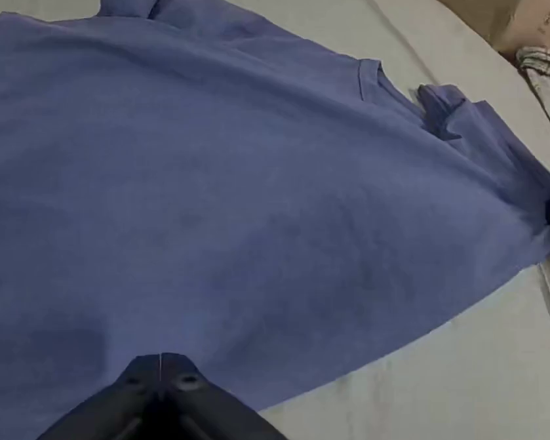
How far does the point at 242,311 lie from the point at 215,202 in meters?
0.065

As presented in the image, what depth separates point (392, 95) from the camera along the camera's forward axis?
358 millimetres

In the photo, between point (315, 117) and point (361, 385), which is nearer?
point (361, 385)

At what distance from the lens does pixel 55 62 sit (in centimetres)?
22.2

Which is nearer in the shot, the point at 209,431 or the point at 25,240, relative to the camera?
the point at 209,431

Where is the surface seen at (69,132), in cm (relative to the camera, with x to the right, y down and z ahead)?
(-12.4, -5.5, 20.0)

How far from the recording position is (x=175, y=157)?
0.717ft

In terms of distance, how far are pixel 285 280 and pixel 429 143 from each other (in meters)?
0.174

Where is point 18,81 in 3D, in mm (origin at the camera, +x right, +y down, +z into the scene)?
(-175, -100, 206)

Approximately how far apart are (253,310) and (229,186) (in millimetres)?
75

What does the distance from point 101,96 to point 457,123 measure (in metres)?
0.312

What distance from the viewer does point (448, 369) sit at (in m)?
0.217

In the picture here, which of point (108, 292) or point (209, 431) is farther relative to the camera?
point (108, 292)

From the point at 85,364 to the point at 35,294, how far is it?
0.042m

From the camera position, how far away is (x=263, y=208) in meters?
0.221

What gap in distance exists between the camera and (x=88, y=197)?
18.5cm

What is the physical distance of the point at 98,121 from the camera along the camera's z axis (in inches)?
8.31

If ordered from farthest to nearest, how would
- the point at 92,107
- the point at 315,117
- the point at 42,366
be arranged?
the point at 315,117 > the point at 92,107 > the point at 42,366

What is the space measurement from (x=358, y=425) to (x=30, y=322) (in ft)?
0.566

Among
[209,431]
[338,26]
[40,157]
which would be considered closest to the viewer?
[209,431]

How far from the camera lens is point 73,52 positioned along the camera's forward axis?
23.2cm

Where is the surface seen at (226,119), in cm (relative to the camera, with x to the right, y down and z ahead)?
(-3.2, -6.9, 25.0)

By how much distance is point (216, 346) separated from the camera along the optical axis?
0.564ft
